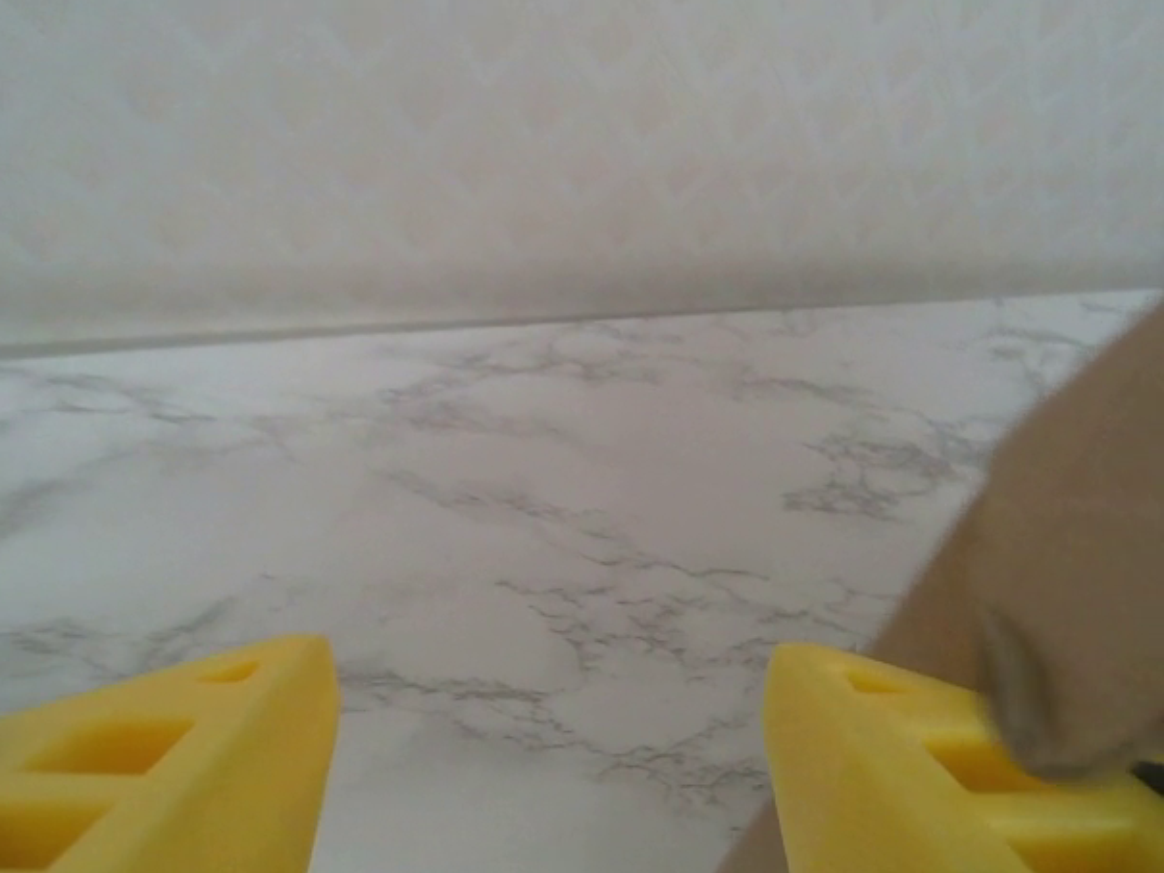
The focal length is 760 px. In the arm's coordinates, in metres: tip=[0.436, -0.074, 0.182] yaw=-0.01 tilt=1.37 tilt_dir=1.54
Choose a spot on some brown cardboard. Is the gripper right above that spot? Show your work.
Brown cardboard: at (1034, 608)
Going straight down, the gripper lands: below the picture
Gap right in the picture ≈ 0.046 m
Gap up in the picture ≈ -0.005 m (as if seen from straight overhead; perspective puts the point's pixel above the landing spot)
Picture right, in the arm's axes = (cos(yaw), sin(yaw)) = (cos(-0.01), sin(-0.01)) = (1.000, -0.010)
Picture up, in the arm's axes = (-sin(yaw), cos(yaw)) = (0.010, 1.000)
Move = gap right * picture right + gap up * picture up = 0.046 * (1.000, -0.010) + (-0.005) * (0.010, 1.000) = (0.046, -0.005) m
Target = tip + move = (0.436, -0.074) + (0.046, -0.005) = (0.482, -0.079) m
Length of the move = sqrt(0.046^2 + (-0.005)^2) = 0.046 m
Lined up (within 0.02 m)? 0.046 >= 0.02, so no
